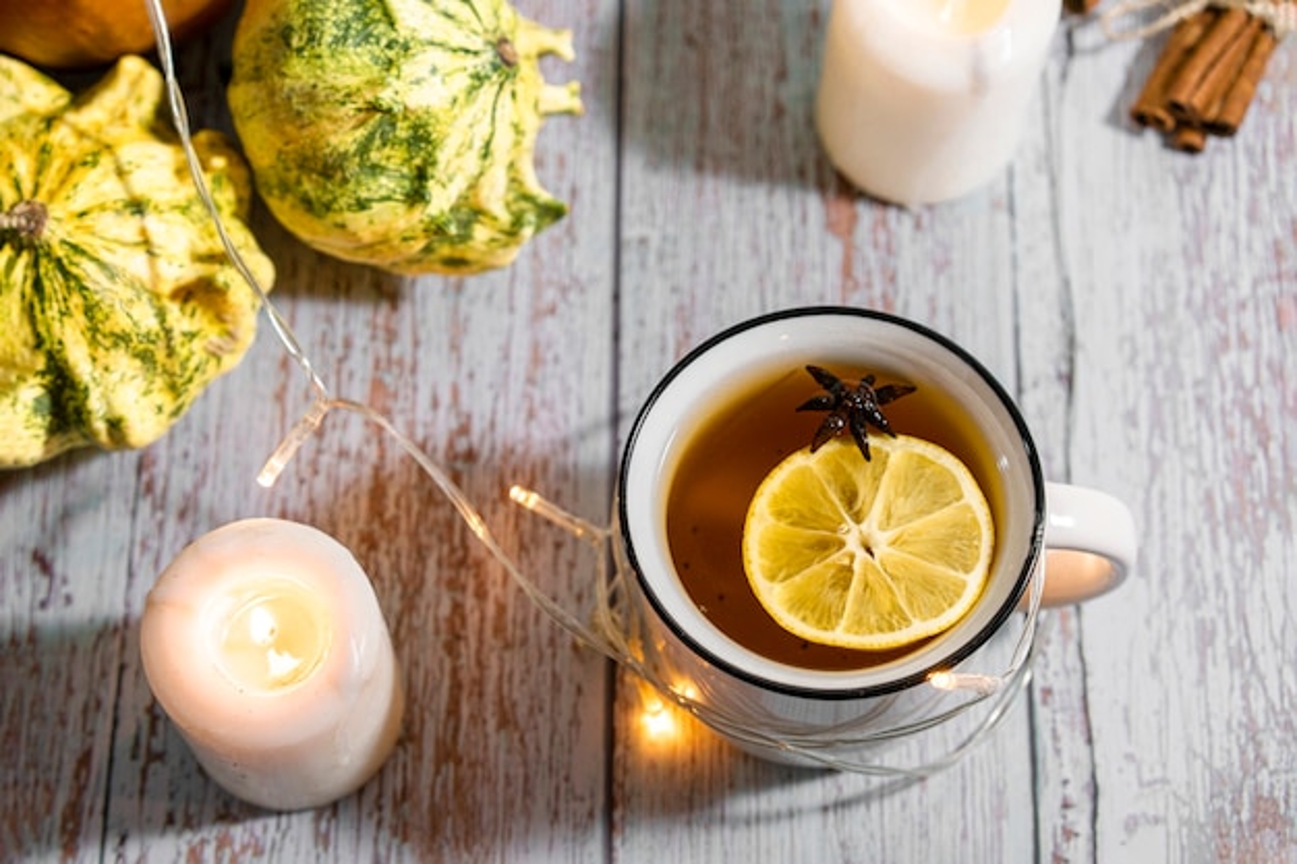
the white pillar candle seen at <274, 664>-the cinnamon stick seen at <1167, 71> closer to camera = the white pillar candle
real distance the star anise seen at <852, 409> to the white pillar candle seen at <274, 664> = 0.14 m
the star anise seen at <852, 409> observed depth = 0.61 m
depth excess of the spot at <1173, 504> over the white rim of mug seen at <933, 664> = 0.11 m
the lemon slice seen at <869, 543> depth estimate = 0.60 m
camera range to the spot at <516, 175> = 0.68 m
